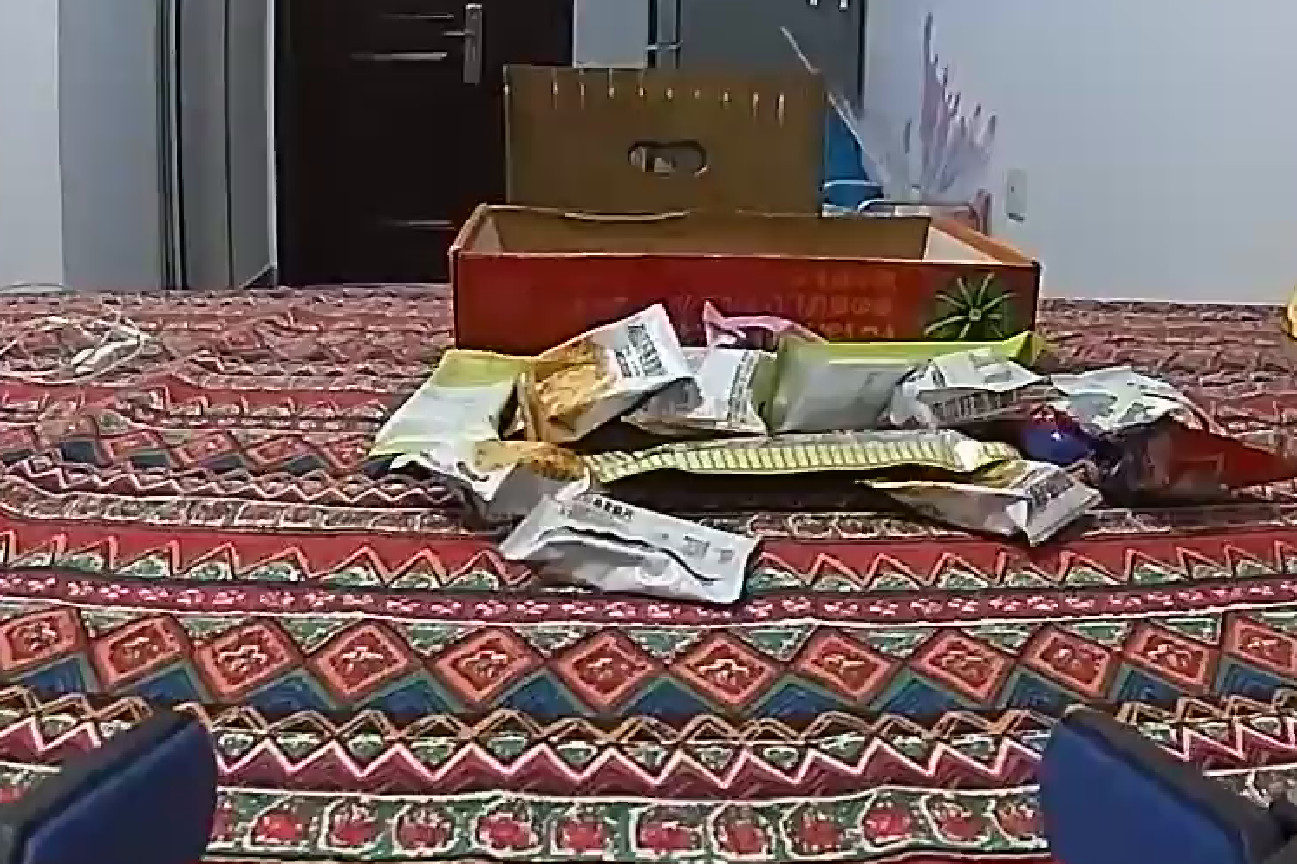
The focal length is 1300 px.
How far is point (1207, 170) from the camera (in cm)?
151.6
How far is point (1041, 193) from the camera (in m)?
2.109
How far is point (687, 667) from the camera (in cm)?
37.6
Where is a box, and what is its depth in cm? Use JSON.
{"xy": [531, 278], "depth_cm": 68.0}
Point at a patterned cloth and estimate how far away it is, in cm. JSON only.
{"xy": [521, 826], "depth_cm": 29.1}
